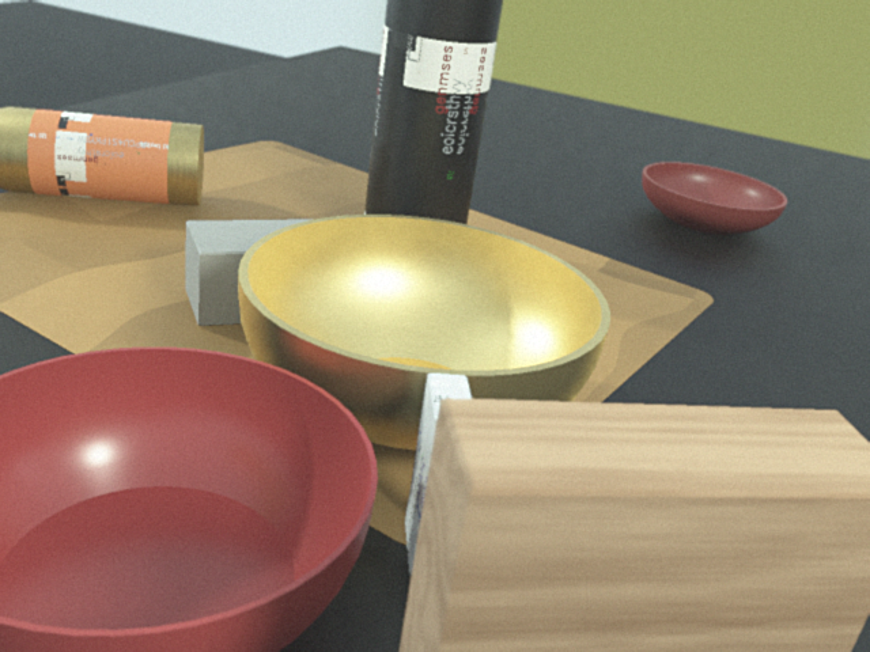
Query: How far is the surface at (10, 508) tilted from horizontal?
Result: 49 deg
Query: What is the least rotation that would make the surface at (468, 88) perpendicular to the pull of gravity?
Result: 90 deg
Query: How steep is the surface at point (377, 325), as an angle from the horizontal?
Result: 37 deg
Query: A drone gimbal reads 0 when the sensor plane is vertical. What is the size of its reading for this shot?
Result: 27 deg
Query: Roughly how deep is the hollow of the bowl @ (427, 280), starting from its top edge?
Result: 0.047 meters
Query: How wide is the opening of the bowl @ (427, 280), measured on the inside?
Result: 0.120 meters
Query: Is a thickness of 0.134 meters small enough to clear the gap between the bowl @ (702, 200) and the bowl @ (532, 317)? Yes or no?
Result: Yes
